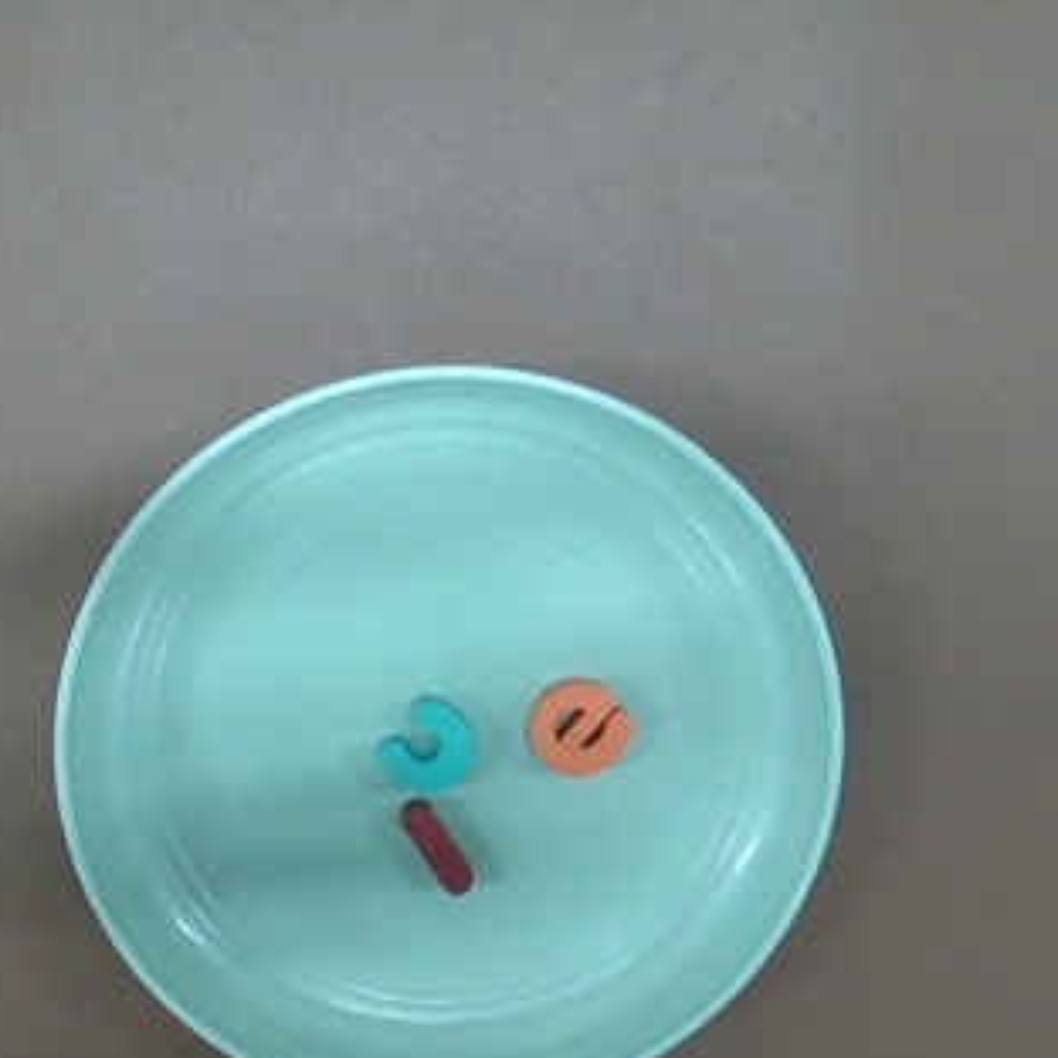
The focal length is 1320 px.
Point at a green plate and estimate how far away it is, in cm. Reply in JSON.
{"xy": [252, 642], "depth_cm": 34.0}
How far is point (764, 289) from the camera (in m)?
0.32
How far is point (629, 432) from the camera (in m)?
0.31
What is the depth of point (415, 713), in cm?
34.3
